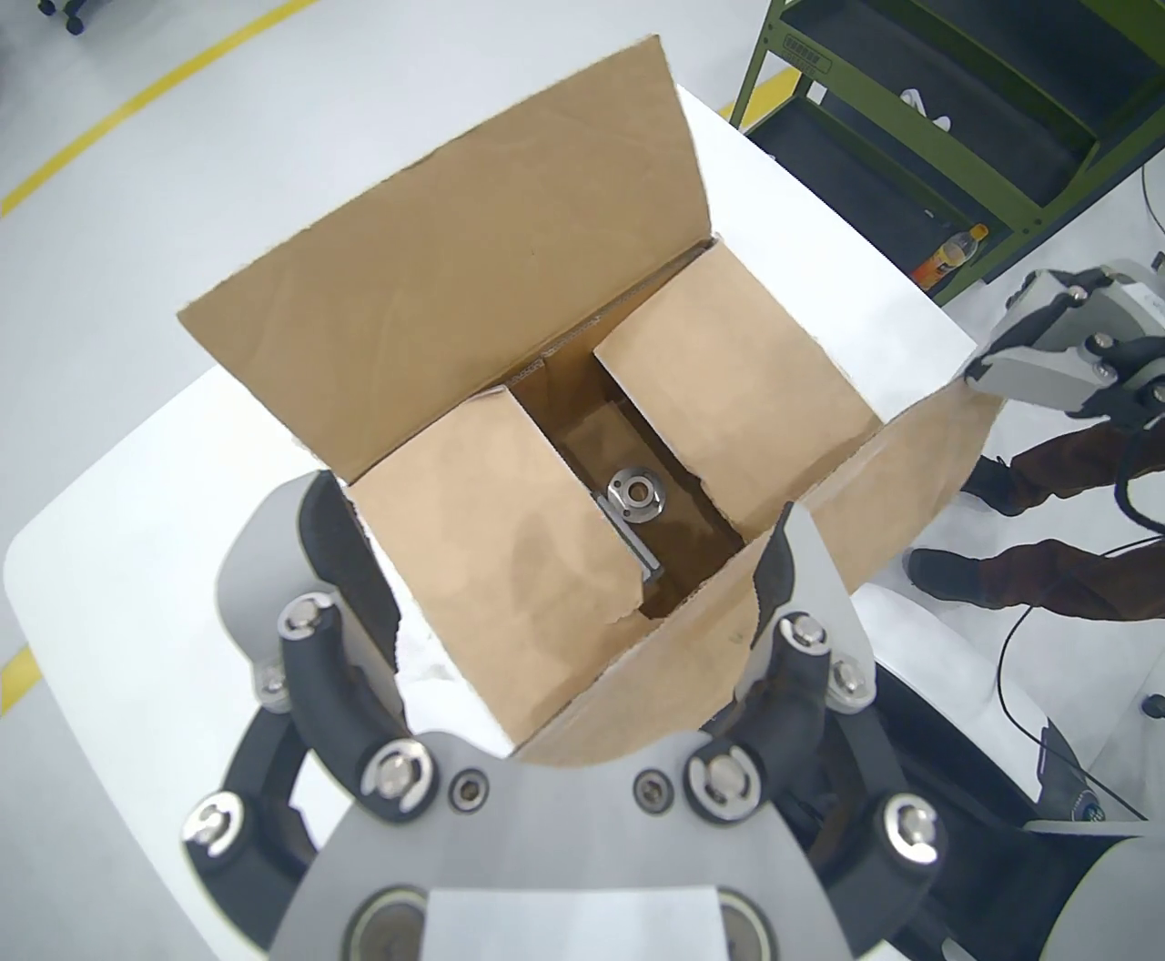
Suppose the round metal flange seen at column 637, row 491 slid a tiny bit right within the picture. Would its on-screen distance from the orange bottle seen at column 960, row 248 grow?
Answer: no
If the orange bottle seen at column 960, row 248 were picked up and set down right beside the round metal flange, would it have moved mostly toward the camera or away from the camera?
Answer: toward the camera
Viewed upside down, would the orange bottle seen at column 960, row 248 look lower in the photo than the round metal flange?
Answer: yes
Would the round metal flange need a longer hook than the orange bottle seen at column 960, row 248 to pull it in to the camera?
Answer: no
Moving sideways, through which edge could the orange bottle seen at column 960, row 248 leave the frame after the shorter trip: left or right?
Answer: right
